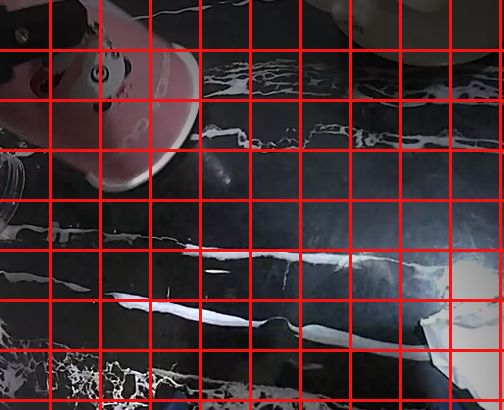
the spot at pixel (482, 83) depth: 174 mm
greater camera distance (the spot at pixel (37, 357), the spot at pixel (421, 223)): the spot at pixel (37, 357)
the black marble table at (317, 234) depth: 180 mm
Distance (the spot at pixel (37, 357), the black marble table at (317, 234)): 187 mm
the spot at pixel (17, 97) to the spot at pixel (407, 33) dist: 155 mm
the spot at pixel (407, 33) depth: 149 mm
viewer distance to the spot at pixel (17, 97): 139 mm
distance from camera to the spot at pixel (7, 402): 221 mm
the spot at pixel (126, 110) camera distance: 175 mm
